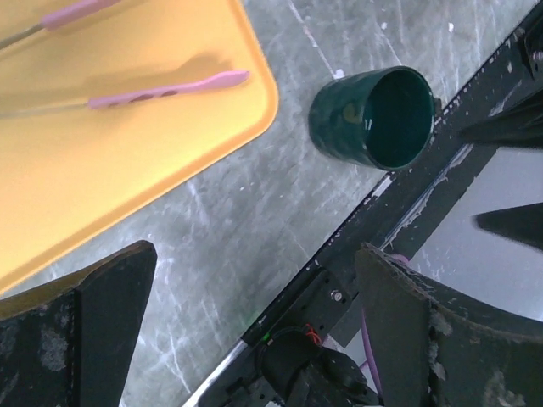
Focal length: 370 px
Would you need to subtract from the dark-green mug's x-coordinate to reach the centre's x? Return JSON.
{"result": "yes"}
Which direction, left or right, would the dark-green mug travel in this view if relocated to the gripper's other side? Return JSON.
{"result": "left"}
